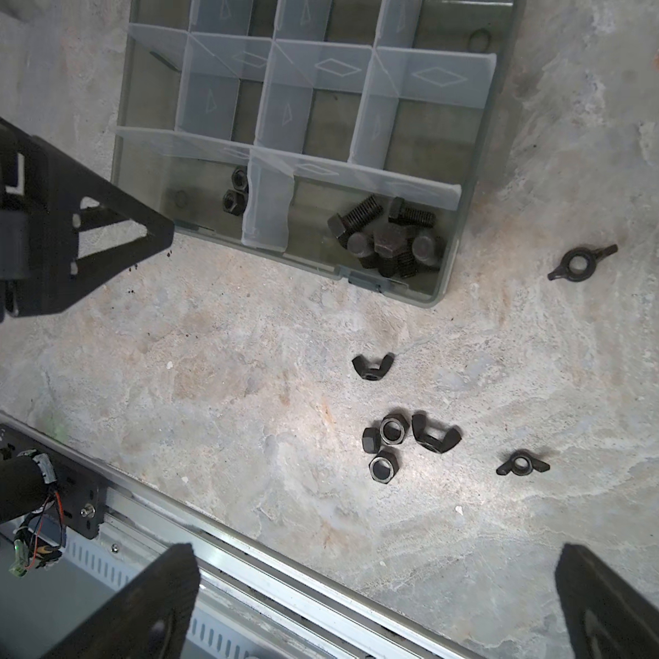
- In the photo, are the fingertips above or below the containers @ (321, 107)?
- Below
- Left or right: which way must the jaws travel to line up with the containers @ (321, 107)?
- Left
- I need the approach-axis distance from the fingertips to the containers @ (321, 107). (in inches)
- About 11.6 in
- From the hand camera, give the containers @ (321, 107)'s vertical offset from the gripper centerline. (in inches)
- Up 4.6 in
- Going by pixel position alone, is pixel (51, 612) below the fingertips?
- Yes
